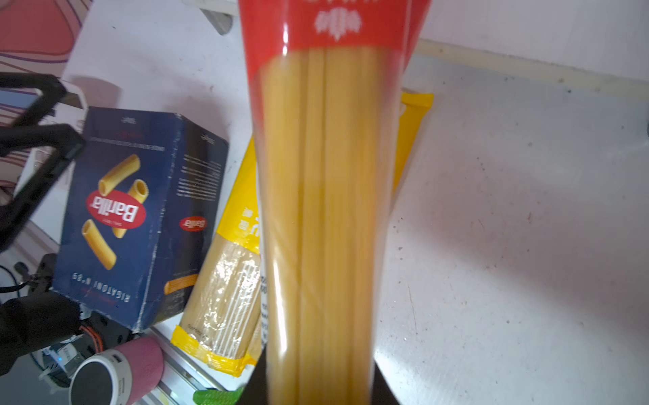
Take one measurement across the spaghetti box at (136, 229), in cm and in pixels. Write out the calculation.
True size ≈ 19.4 cm
Opposite edges: (117, 321), (162, 113)
Size in pixels = √((162 − 117)² + (321 − 113)²) = 213 px
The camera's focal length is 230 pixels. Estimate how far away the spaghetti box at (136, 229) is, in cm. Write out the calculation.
Distance = focal length × true size ÷ size in pixels = 230 × 19.4 ÷ 213 = 20.9 cm
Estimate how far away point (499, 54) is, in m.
0.162
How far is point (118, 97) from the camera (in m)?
0.349
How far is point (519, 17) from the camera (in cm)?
16.0
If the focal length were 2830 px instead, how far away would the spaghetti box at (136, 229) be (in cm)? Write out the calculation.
Distance = focal length × true size ÷ size in pixels = 2830 × 19.4 ÷ 213 = 257.8 cm
